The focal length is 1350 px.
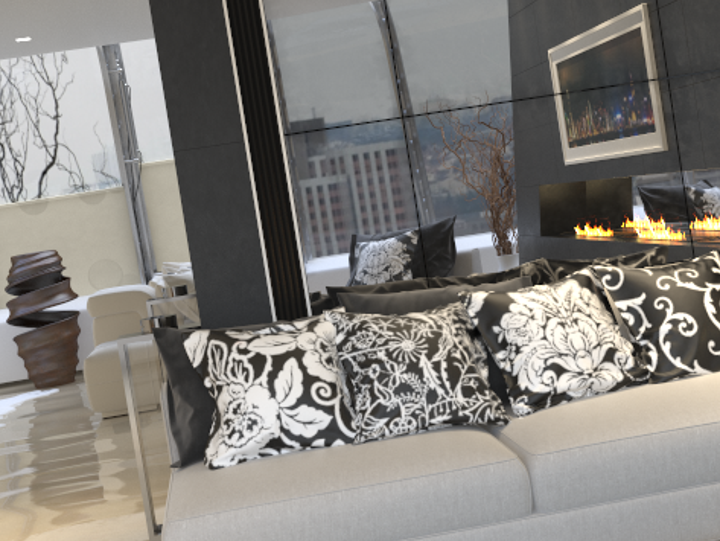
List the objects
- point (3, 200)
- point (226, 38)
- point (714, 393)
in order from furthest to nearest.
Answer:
point (3, 200), point (226, 38), point (714, 393)

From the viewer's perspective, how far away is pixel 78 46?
11413 millimetres

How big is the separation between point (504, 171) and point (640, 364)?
3.50 ft

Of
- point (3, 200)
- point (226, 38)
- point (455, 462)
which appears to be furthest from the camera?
point (3, 200)

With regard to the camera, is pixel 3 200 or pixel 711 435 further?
pixel 3 200

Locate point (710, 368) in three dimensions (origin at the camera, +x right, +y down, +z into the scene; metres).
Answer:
(1.29, 0.36, 4.96)

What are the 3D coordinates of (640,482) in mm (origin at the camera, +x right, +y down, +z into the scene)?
(888, 670, 4284)

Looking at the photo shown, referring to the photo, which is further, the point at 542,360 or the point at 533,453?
the point at 542,360

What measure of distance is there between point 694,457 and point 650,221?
1613mm

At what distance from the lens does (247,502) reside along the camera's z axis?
4.20 m

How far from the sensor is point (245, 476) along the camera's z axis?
4434mm

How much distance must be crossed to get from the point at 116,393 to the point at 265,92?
461cm

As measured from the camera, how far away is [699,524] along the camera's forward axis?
14.1 ft

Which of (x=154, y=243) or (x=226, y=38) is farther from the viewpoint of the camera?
(x=154, y=243)

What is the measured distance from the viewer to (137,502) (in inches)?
259

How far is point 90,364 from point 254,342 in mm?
5021

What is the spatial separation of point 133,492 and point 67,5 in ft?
13.0

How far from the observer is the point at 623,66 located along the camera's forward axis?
5.65 metres

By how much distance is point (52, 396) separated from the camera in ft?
37.9

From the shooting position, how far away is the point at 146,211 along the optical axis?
13.3 meters

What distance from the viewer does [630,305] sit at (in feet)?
16.7

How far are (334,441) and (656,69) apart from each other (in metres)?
2.20

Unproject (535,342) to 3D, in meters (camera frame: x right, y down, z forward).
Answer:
(0.63, 0.26, 4.87)
